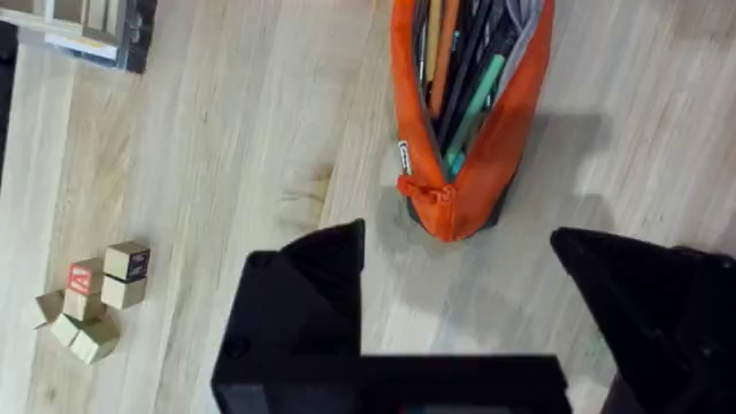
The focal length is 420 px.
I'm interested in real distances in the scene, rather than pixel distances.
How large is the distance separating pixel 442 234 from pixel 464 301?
0.322 feet

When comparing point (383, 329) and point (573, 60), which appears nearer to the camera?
point (573, 60)

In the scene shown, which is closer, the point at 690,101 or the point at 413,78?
the point at 413,78

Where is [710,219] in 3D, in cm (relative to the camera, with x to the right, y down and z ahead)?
(26.7, 0.6, 32.4)

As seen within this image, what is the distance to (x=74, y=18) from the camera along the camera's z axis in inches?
14.87

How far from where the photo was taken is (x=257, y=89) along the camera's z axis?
1.349 feet

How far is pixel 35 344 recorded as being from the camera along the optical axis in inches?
20.63

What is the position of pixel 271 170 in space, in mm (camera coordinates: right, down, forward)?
(-92, -40, 416)

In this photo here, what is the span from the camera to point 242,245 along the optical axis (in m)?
0.43

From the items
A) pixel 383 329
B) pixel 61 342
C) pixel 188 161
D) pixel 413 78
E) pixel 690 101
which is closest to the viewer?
pixel 413 78

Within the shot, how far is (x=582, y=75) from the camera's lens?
338 millimetres

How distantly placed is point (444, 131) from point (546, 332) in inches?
7.71

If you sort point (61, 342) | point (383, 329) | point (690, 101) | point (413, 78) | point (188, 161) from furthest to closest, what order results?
1. point (61, 342)
2. point (188, 161)
3. point (383, 329)
4. point (690, 101)
5. point (413, 78)

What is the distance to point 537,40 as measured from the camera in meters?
0.27

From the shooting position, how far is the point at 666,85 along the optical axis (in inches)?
12.73

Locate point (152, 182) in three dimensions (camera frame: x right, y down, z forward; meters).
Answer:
(-0.229, -0.032, 0.454)

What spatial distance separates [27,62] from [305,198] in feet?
1.24

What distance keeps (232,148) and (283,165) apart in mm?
58

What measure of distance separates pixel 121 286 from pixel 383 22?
1.230 ft

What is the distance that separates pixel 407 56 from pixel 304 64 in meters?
0.14

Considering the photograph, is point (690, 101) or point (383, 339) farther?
point (383, 339)

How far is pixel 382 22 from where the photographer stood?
374mm

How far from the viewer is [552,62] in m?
0.34
